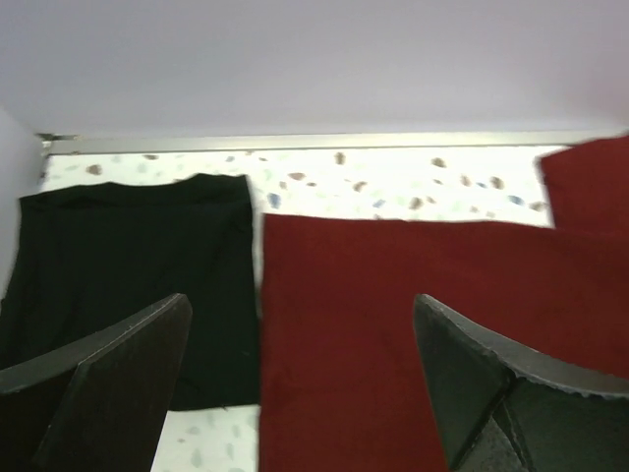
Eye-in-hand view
The picture puts the point at [123, 370] at a depth of 9.6 cm.
Comparing how far the point at [170, 285] and the point at [470, 454] are from the camera, the farther is the point at [170, 285].
Out of the point at [505, 322] and the point at [488, 21], closest to the camera is the point at [488, 21].
Straight-line distance, the point at [118, 55] to the point at [505, 322]: 49.9 cm.
The point at [118, 55] sits 39.1 cm from the camera.
